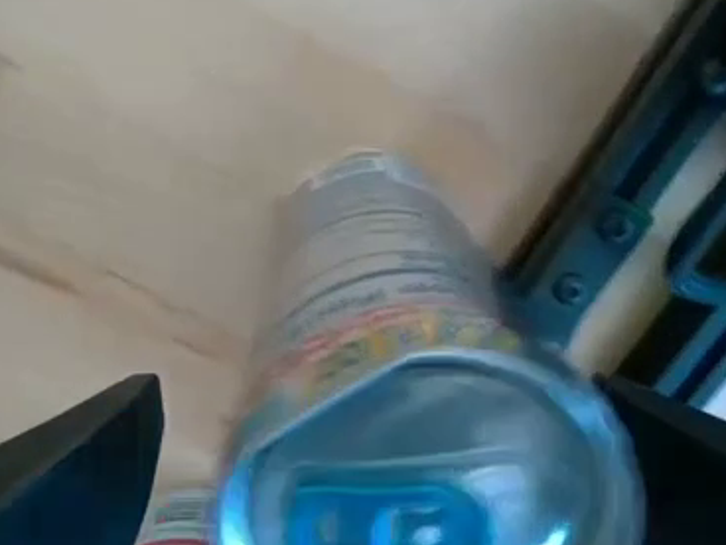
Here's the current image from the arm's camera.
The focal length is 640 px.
How far away does pixel (650,42) sit from the point where this was shot? Give it in mm. Leave out the unit.
Answer: 195
I need the depth offset of pixel (663,34) relative to pixel (667,498), please. Give it in mm. Leave out the unit.
Answer: 102
how far away is pixel (667,498) from pixel (650,42)
Give it in mm. Leave out the unit.
Answer: 149
i need the depth for pixel (671,291)
Give it in mm. Leave out the unit.
Answer: 217
Report the depth value at pixel (265,26). Give it in mm. Leave out the unit.
Answer: 187
Quick one: pixel (115,465) or pixel (255,269), which is farther out from the camera?
Answer: pixel (255,269)
